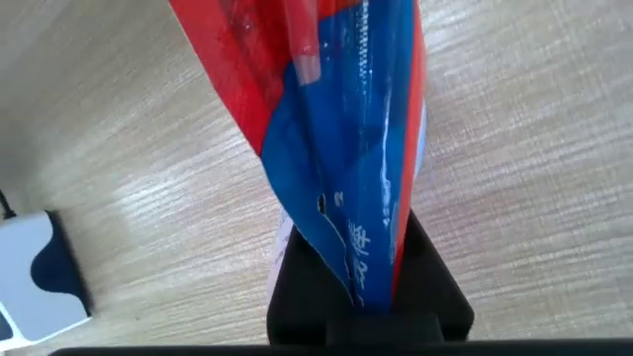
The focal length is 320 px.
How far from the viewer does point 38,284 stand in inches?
10.44

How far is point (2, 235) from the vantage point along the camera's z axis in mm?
254

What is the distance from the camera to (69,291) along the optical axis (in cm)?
27.7

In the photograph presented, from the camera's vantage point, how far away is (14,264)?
0.843ft

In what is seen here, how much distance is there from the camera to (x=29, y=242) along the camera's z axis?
10.39 inches

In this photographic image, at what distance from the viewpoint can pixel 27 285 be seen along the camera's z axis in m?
0.261
